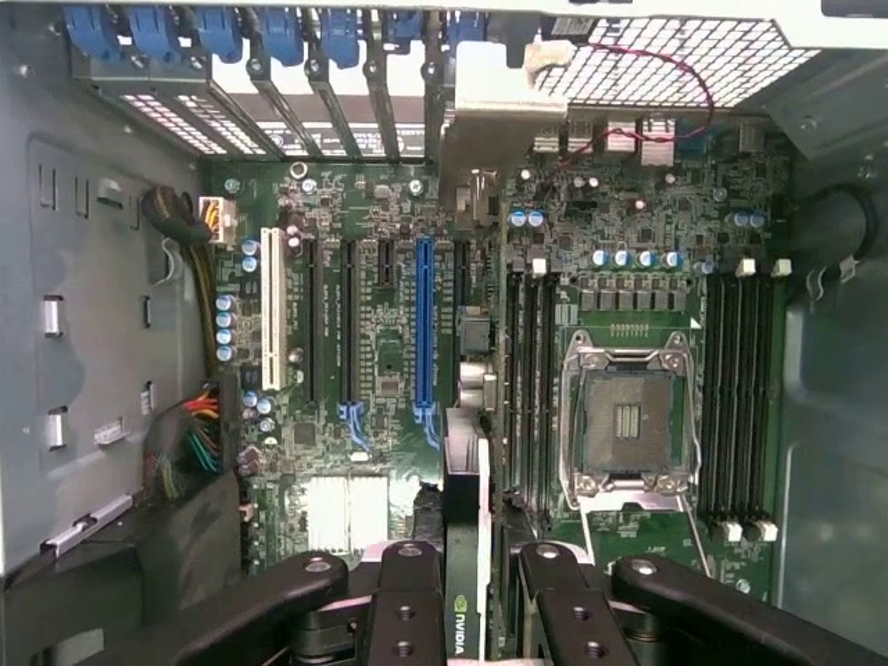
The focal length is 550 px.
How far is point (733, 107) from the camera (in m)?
0.26
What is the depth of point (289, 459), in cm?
30.6
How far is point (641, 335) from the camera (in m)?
0.31
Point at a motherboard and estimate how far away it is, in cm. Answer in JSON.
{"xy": [600, 312], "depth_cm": 30.7}
